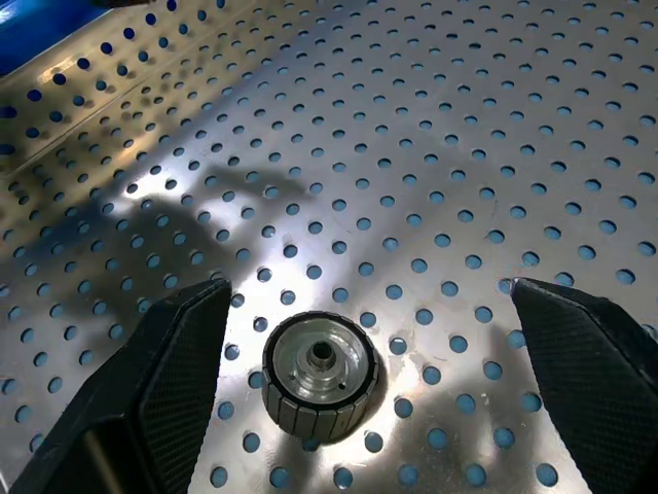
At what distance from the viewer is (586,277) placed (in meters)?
0.149

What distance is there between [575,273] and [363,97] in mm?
127

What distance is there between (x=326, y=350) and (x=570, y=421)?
67 millimetres

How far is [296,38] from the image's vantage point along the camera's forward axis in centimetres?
23.7

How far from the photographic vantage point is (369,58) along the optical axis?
0.716 feet

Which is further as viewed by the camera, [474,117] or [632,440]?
[474,117]

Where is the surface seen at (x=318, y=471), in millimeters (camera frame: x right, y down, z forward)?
(-3, 74, 133)

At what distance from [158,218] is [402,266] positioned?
0.383 ft

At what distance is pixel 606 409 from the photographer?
6.9 centimetres

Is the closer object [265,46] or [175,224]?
[175,224]

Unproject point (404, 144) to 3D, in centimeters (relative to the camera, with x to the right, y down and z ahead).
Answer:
(3.7, -4.9, 19.0)

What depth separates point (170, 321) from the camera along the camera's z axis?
0.074 m

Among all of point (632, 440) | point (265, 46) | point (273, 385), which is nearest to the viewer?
point (632, 440)

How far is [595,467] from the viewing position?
6.9 cm

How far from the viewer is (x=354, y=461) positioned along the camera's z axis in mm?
133

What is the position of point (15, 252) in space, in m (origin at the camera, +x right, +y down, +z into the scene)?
(-0.153, 0.002, 0.196)

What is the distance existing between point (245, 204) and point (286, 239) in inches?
1.13

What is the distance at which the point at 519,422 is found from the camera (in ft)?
0.426

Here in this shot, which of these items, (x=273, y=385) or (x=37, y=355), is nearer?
(x=273, y=385)

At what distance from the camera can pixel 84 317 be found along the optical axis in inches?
6.79

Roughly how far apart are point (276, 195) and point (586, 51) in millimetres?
167

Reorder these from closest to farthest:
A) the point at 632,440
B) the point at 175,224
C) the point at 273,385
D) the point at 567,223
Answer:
1. the point at 632,440
2. the point at 273,385
3. the point at 567,223
4. the point at 175,224

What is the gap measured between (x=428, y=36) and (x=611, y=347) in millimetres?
201
